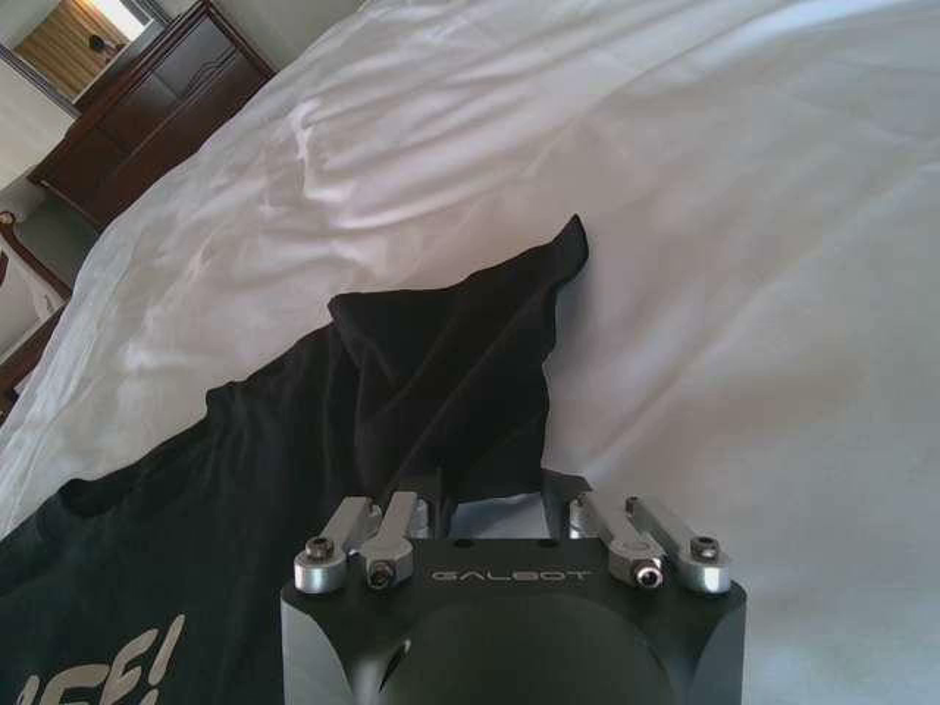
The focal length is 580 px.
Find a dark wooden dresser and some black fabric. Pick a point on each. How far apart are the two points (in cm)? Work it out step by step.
Dark wooden dresser: pixel (200, 72), depth ~ 260.7 cm
Black fabric: pixel (141, 579), depth ~ 35.1 cm
Difference across the image ~ 175.8 cm
Depth difference = 260.7 - 35.1 = 225.6 cm
Distance = sqrt(difference across the image**2 + depth difference**2) = sqrt(175.8**2 + 225.6**2) = 286.0 cm
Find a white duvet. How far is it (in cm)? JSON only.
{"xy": [739, 147], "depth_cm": 25.0}
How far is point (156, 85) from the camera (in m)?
2.587
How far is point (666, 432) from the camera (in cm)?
19.9
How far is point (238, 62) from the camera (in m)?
2.626
